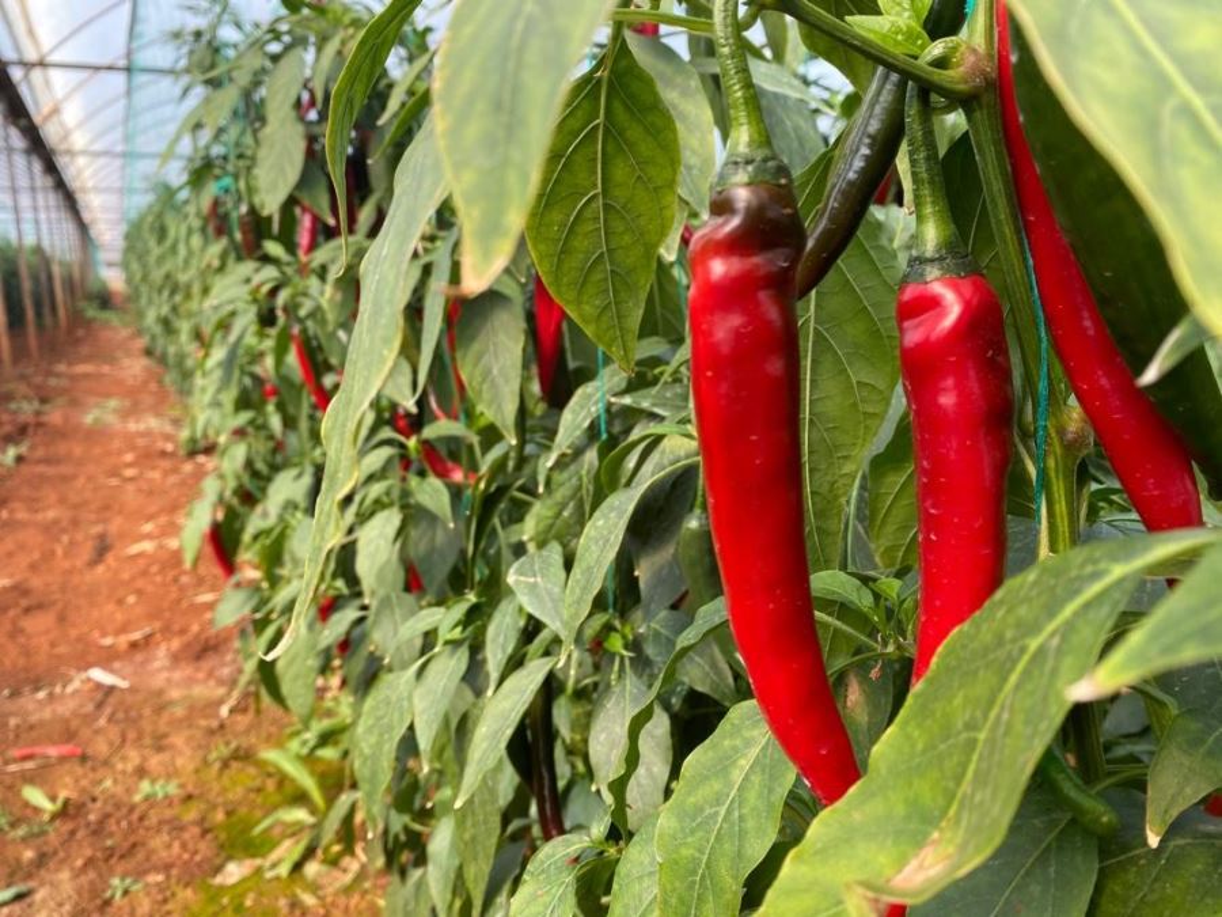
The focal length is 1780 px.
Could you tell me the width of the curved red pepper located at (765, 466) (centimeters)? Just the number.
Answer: 2.4
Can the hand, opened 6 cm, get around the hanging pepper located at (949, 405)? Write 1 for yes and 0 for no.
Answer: 1
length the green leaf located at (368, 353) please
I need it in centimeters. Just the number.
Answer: 14.3
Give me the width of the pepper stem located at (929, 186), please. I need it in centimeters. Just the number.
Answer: 0.8
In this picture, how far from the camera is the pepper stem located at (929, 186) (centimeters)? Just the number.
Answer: 46.2
